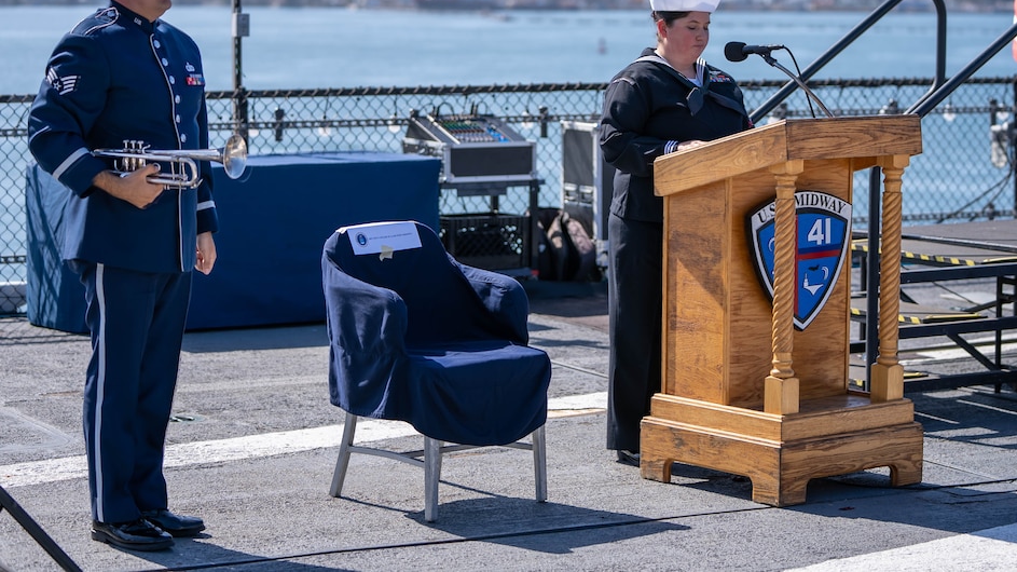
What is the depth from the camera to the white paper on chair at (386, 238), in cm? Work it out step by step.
Edge pixels: (350, 244), (419, 235)
Actual span across the line of sight ≈ 26.2 cm
Span in the image = √((419 - 350)² + (244 - 235)²) = 70 px
Focal length ≈ 3110 px
Distance from the camera = focal length × actual span / span in the image = 3110 × 26.2 / 70 = 1164.0 cm
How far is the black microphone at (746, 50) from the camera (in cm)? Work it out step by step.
Edge pixels: (724, 48), (784, 48)
Actual span across the line of sight ≈ 22.8 cm
Span in the image = 784 - 724 = 60 px
Distance from the camera = focal length × actual span / span in the image = 3110 × 22.8 / 60 = 1181.8 cm
